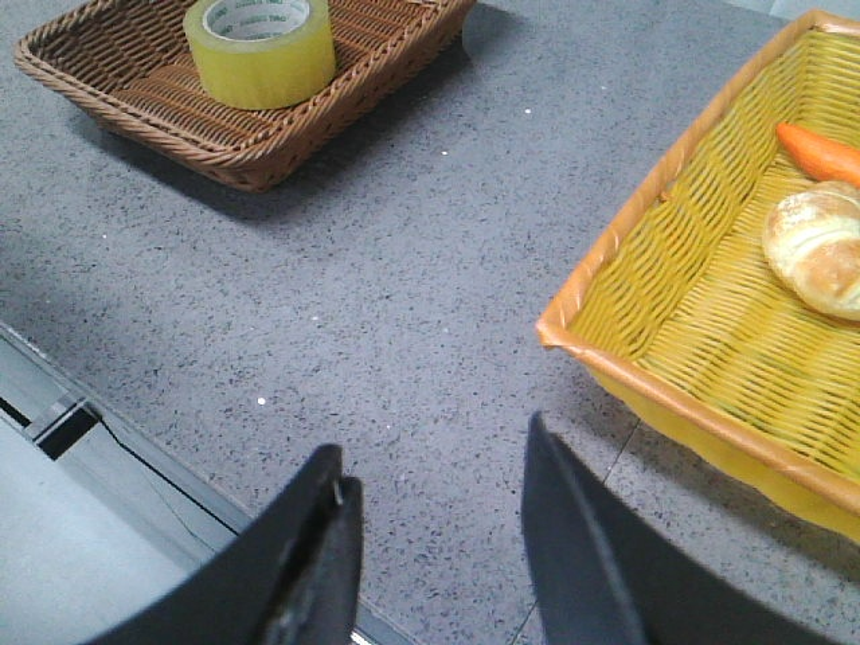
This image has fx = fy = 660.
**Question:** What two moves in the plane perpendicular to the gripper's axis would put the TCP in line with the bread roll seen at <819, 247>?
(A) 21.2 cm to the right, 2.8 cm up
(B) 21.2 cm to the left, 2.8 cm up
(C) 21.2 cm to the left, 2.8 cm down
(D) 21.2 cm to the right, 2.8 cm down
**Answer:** D

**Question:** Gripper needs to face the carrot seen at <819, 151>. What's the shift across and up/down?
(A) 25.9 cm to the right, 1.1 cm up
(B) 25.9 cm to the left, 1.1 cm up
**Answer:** A

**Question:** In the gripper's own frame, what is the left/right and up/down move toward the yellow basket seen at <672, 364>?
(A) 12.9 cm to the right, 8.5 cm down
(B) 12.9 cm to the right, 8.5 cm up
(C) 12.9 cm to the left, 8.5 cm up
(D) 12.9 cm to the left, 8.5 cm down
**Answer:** A

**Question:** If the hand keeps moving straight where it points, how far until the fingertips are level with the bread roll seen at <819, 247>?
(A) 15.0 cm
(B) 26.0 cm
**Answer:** B

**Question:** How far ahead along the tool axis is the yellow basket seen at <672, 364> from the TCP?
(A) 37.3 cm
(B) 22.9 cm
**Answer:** B

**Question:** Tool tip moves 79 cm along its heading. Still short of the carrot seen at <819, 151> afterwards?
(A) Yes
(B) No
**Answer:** B

